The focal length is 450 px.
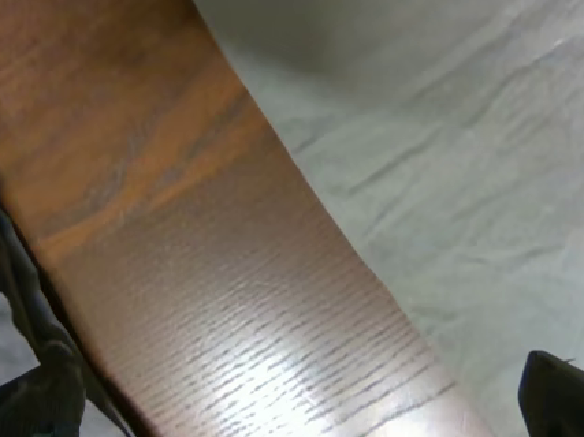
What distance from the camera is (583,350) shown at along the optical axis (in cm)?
21.6

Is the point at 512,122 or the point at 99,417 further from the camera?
the point at 99,417

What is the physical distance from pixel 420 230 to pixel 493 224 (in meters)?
0.033

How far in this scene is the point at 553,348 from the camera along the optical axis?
21.7cm

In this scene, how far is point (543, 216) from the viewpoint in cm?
20.1

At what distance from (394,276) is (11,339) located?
193 millimetres

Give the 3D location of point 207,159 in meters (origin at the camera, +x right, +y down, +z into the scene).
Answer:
(-0.039, -0.028, 0.208)

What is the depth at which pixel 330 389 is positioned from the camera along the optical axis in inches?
8.89

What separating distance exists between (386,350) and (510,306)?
64mm

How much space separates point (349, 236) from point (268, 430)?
111mm

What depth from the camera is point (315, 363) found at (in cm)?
22.4

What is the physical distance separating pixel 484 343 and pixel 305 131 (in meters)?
0.137

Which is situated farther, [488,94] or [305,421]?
[305,421]

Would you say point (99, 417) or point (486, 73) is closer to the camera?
point (486, 73)

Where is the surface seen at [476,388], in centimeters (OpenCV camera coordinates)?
(9.5, 8.8, 22.4)

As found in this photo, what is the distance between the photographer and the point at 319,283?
217mm

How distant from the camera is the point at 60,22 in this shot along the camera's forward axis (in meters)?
0.198

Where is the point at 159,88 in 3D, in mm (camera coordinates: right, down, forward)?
(-60, -59, 203)

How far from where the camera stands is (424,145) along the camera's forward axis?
0.647ft

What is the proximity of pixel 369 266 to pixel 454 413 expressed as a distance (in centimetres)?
9.3

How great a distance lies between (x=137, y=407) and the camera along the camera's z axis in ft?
0.747
